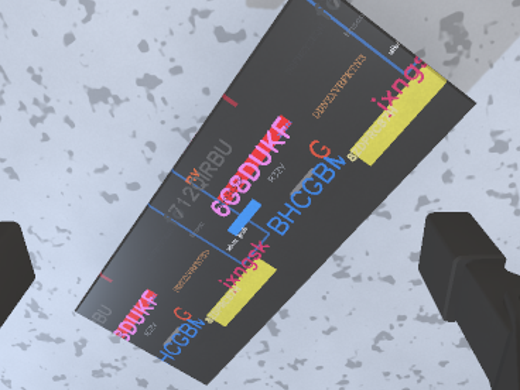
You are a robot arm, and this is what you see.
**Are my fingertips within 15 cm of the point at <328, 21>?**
yes

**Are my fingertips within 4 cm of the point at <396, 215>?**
no

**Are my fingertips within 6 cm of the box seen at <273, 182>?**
yes

